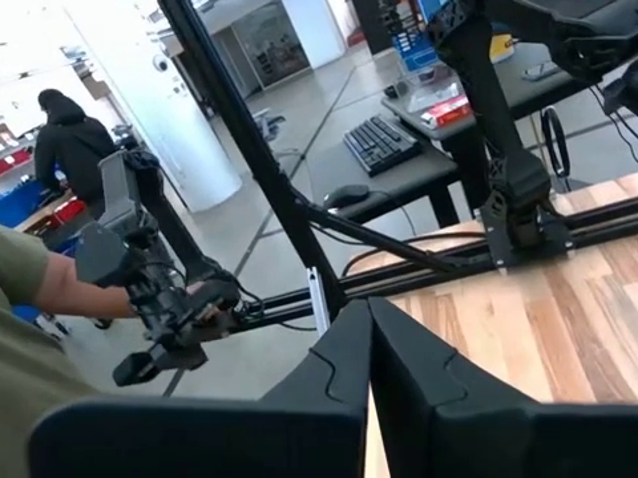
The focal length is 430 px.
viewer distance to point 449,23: 568 millimetres.
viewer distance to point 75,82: 5167 millimetres.
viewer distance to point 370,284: 839 millimetres.
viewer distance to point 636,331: 526 millimetres.
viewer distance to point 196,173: 4488 millimetres.
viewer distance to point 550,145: 1406 millimetres.
